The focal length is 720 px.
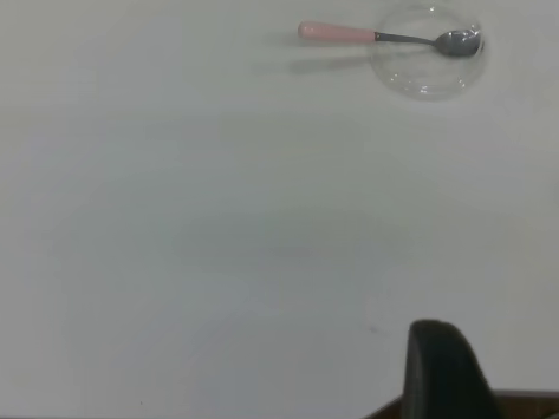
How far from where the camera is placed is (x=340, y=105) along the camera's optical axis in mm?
546

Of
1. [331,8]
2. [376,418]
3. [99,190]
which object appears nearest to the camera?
[376,418]

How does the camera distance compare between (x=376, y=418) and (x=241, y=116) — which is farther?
(x=241, y=116)

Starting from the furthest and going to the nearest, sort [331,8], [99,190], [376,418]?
[331,8]
[99,190]
[376,418]

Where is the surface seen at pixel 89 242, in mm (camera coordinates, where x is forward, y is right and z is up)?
(500, -132, -23)

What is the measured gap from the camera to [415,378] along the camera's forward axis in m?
0.109

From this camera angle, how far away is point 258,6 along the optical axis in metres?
0.588

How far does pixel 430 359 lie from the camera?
0.353 ft

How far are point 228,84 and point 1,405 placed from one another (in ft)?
0.908

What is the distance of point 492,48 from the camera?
1.855 ft

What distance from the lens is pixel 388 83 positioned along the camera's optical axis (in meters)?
0.553

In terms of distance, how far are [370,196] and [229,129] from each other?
116 millimetres

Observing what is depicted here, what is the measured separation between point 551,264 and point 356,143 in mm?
157

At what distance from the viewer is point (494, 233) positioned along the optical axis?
501mm

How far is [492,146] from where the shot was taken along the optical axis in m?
0.529

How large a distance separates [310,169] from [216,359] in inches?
5.99

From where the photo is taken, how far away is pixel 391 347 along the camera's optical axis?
46.8 centimetres

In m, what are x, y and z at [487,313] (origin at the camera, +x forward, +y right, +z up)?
(0.477, 0.135, -0.068)

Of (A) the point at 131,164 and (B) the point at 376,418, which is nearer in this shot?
(B) the point at 376,418

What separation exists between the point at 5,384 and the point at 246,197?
0.199m

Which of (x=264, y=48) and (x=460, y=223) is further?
(x=264, y=48)

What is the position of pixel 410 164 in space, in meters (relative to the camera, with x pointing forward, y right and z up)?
(0.524, 0.095, 0.032)
